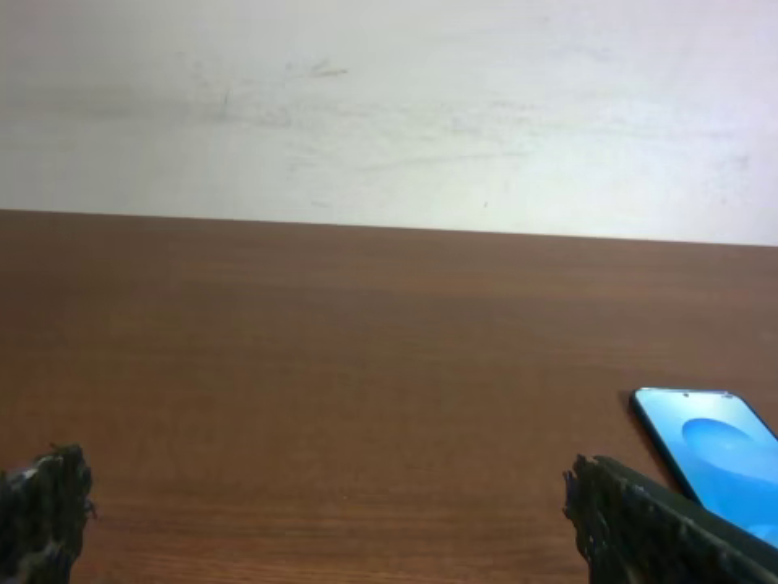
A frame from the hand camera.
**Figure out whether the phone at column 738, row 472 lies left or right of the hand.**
Right.

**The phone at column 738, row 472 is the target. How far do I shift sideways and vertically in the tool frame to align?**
Right 23.6 centimeters, down 15.8 centimeters.

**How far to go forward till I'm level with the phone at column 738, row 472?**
15.8 centimeters.

